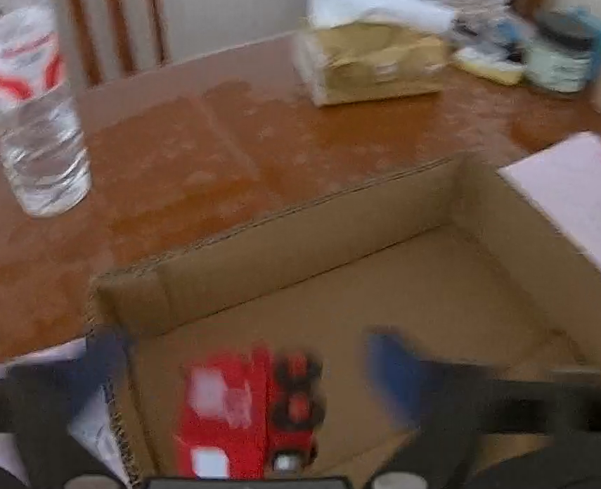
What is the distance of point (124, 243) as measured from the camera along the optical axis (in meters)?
0.36

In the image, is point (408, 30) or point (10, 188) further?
point (408, 30)

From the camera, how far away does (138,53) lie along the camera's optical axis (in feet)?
3.61

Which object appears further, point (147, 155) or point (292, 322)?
point (147, 155)

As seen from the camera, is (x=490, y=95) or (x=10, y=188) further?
(x=490, y=95)

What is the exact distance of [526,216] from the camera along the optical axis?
29.5cm

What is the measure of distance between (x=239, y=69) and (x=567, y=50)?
351 mm

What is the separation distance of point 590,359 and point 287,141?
0.985 ft

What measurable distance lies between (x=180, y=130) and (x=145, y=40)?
0.77 metres

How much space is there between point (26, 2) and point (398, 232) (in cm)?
28.7

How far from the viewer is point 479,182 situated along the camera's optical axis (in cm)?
32.4

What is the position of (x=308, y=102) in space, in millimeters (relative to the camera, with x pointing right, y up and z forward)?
(9, 135, 490)

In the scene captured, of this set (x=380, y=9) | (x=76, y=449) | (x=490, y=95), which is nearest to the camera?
(x=76, y=449)

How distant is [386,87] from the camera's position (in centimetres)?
47.9

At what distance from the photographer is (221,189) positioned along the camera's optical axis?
1.329 feet

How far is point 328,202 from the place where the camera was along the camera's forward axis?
29.2 cm

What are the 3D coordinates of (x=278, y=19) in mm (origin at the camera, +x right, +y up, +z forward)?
(-49, 593, 1297)

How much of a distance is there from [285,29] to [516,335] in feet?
3.99

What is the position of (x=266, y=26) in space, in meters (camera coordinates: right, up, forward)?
(-0.081, 0.572, 1.296)

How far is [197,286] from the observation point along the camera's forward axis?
28.5 cm

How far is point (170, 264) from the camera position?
26.5cm

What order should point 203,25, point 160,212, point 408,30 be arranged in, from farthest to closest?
point 203,25
point 408,30
point 160,212

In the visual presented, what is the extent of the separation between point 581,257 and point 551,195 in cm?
15.9
